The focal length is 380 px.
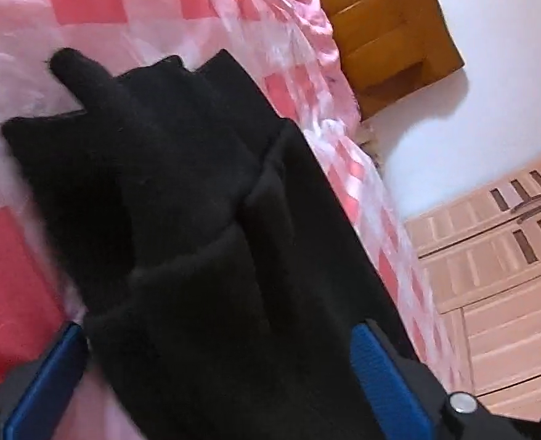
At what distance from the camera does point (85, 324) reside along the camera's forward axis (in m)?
0.10

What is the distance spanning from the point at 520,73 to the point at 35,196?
6.754ft

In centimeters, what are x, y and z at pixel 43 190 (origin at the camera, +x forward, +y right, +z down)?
(10.3, -7.0, -1.0)

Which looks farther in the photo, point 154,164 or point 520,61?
point 520,61

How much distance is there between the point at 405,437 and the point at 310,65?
49.2cm

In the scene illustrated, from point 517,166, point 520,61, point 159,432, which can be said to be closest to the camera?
point 159,432

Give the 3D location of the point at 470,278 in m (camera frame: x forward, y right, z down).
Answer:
(1.339, 0.792, 0.220)

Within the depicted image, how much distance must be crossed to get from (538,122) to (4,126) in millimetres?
2140

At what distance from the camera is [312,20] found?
1.21 metres

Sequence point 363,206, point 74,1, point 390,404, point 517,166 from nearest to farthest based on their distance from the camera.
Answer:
point 390,404 < point 74,1 < point 363,206 < point 517,166

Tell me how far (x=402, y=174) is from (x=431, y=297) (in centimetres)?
140.6

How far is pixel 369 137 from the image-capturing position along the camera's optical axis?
1.82 metres

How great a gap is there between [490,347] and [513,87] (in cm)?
127.7

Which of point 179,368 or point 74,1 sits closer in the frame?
point 179,368

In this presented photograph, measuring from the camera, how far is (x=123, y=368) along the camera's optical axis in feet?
0.35

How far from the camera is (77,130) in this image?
10.8 cm

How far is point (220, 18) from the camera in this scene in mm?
270

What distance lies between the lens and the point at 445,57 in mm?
1512

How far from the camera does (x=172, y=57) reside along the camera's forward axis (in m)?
0.16

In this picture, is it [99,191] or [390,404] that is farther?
[99,191]

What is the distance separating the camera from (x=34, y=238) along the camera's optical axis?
0.331 feet

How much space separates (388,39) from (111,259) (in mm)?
1681

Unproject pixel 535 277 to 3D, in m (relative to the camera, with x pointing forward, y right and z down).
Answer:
(1.117, 0.961, 0.193)
